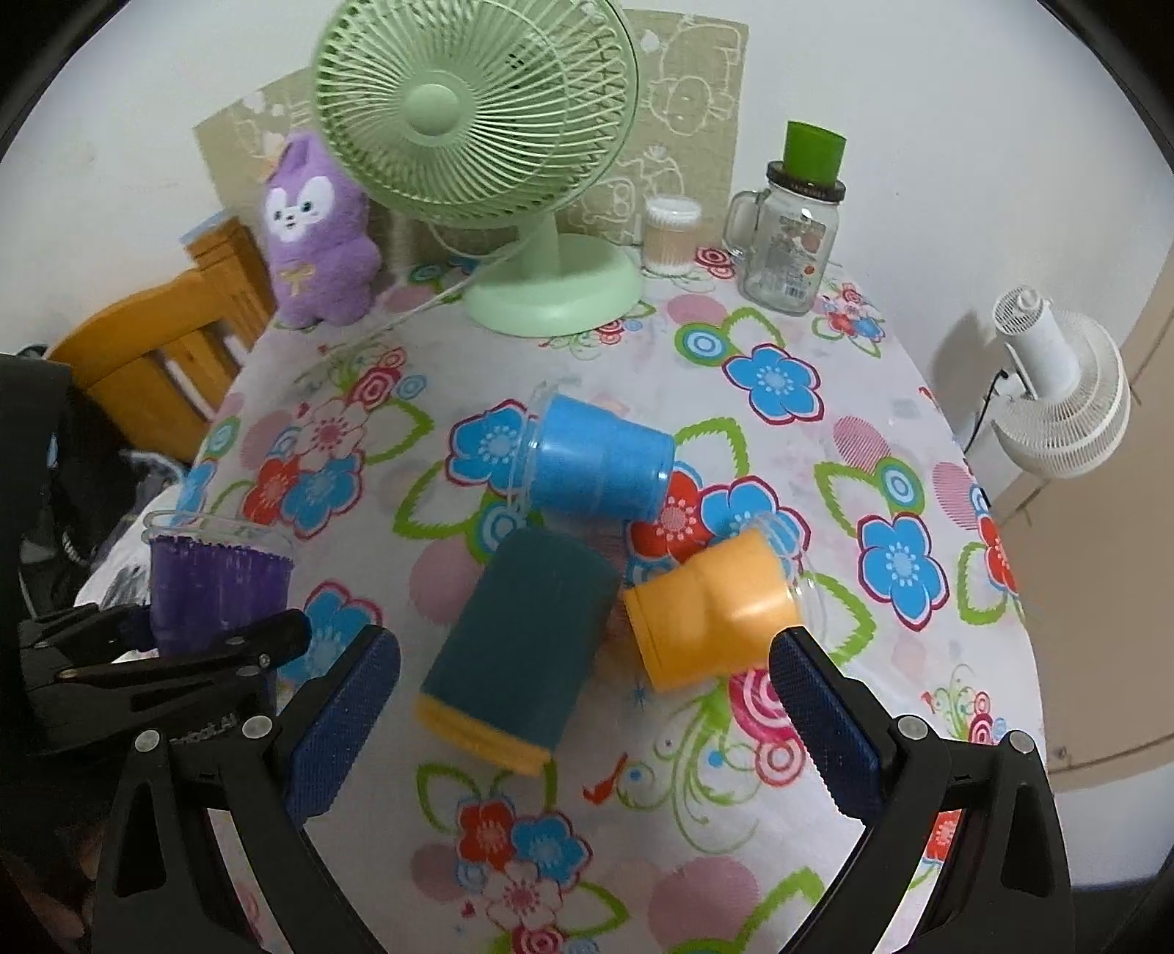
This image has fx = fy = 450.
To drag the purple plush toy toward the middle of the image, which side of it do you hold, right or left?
Right.
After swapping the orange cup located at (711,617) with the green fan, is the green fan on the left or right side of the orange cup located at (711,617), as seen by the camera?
Right.
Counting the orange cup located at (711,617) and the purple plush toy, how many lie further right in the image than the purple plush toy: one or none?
One.
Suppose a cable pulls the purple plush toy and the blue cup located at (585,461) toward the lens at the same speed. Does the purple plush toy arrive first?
No.
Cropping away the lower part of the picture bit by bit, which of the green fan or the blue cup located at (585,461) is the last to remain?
The green fan.
